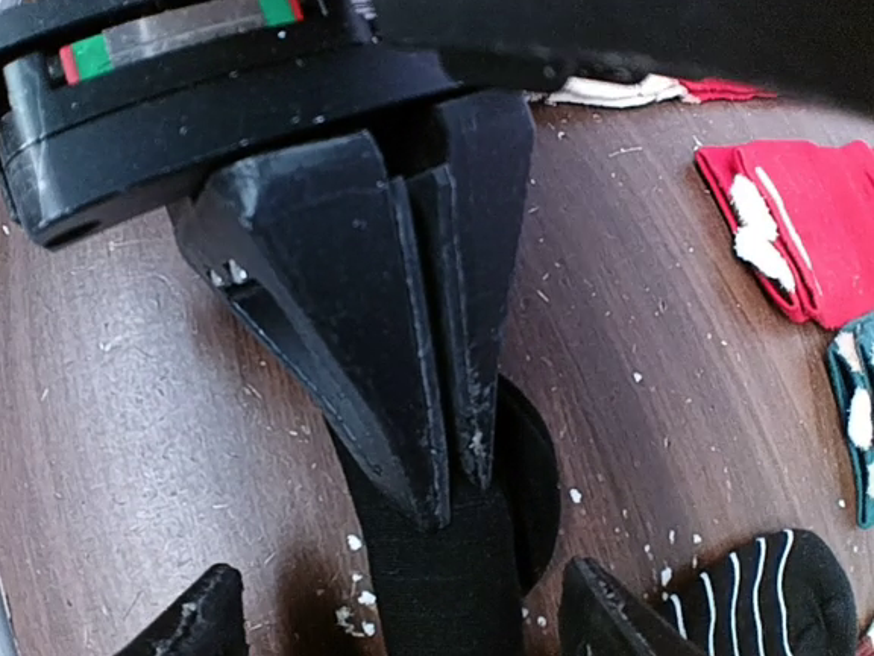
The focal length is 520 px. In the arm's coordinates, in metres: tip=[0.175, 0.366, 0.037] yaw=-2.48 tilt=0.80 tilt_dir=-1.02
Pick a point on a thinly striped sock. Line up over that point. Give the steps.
Thinly striped sock: pixel (771, 611)
Where the gripper would land: (401, 589)
Error right in the picture: about 0.119 m
Error up in the picture: about -0.029 m
Picture right, in the arm's axes = (cos(yaw), sin(yaw)) = (cos(-2.48), sin(-2.48)) = (-0.789, -0.614)
Picture up, in the arm's axes = (-sin(yaw), cos(yaw)) = (0.614, -0.789)
Move = error right * picture right + error up * picture up = 0.119 * (-0.789, -0.614) + (-0.029) * (0.614, -0.789) = (-0.112, -0.050) m
Goal = tip + move = (0.175, 0.366) + (-0.112, -0.050) = (0.063, 0.316) m
Length of the move = sqrt((-0.112)^2 + (-0.050)^2) = 0.123 m
Lined up before the move (within 0.02 m)? 0.123 >= 0.02, so no
